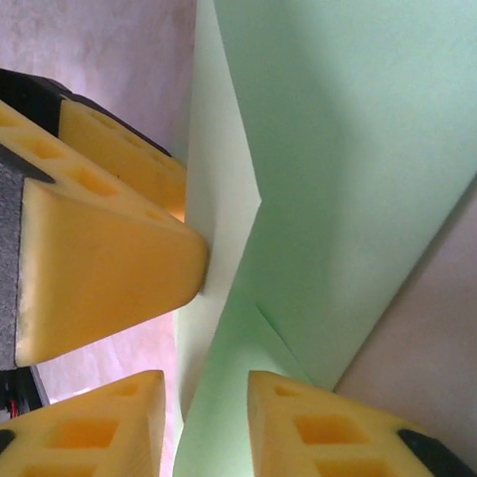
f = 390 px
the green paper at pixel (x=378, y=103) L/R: right
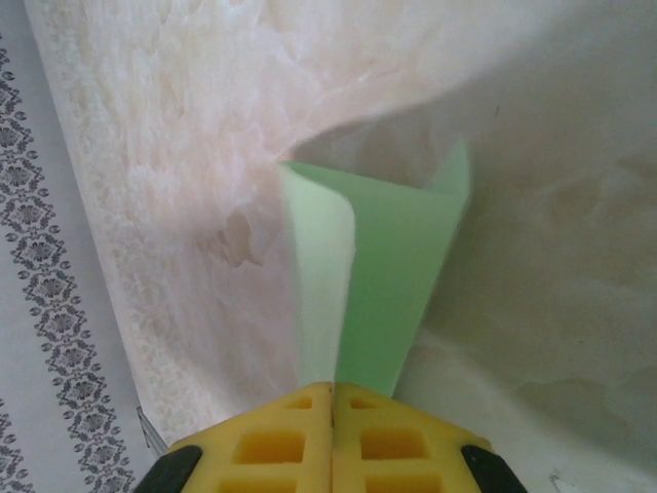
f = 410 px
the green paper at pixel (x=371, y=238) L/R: right
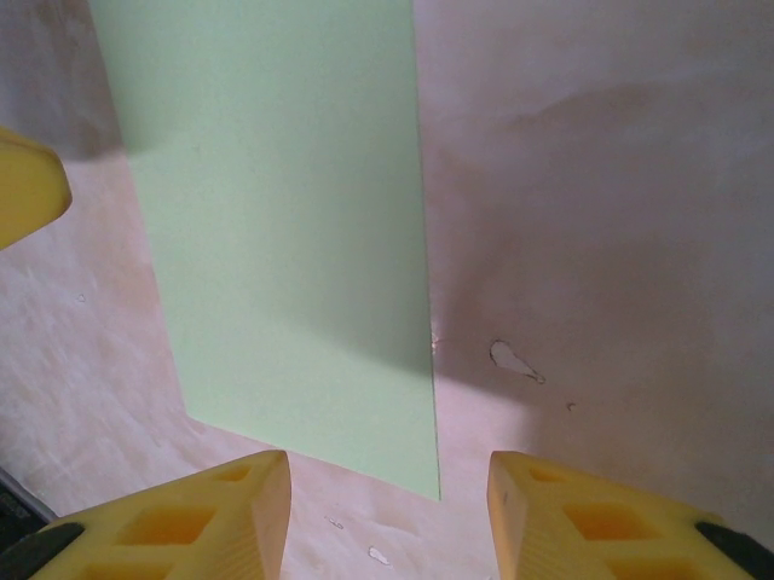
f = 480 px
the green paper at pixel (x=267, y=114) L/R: left
